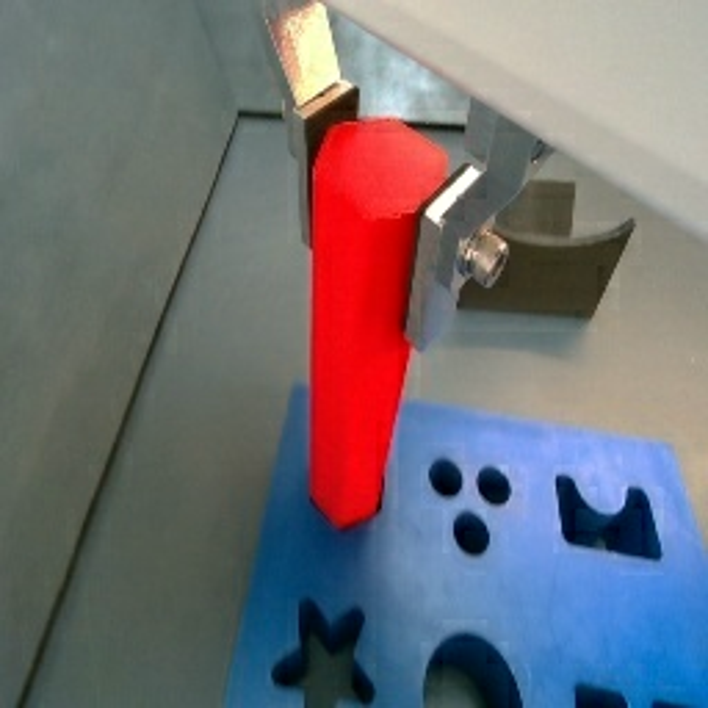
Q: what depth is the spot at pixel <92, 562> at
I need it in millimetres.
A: 264mm
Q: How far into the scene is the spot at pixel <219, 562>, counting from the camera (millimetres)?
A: 264mm
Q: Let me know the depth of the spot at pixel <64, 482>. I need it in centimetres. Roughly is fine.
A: 27cm
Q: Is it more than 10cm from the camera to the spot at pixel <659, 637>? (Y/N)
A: Y
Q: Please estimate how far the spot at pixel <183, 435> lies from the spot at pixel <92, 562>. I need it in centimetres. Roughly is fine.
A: 8cm
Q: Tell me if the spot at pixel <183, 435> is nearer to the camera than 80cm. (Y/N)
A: Y
